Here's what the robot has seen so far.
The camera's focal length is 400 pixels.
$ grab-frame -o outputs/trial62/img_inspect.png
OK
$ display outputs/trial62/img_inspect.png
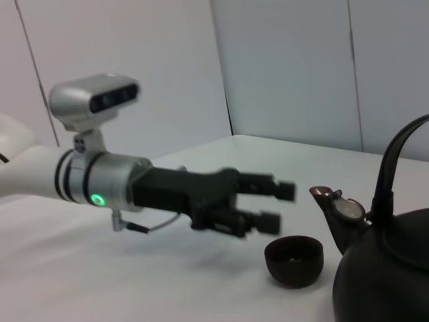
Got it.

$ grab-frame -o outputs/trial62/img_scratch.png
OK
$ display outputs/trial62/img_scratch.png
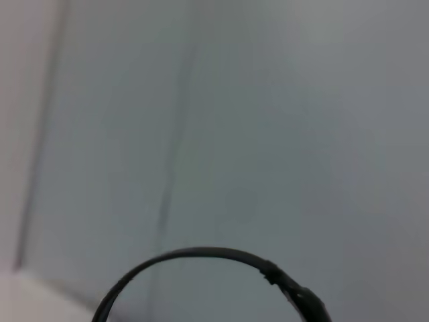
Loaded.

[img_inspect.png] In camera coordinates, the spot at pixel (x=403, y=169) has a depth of 589 millimetres.
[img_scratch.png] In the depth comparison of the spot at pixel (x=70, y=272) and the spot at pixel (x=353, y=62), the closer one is the spot at pixel (x=353, y=62).
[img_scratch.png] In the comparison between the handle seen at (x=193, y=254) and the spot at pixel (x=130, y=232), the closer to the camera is the handle seen at (x=193, y=254).
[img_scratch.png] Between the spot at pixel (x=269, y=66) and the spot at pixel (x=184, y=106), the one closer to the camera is the spot at pixel (x=269, y=66).
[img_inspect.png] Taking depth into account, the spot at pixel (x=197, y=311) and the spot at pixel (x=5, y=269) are 281 millimetres apart.
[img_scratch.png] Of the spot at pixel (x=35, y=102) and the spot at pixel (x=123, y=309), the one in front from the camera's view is the spot at pixel (x=123, y=309).
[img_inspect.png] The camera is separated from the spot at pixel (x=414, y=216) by 243 millimetres.
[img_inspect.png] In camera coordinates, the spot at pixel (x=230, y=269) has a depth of 402 millimetres.
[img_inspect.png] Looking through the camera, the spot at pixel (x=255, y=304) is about 342 millimetres away.
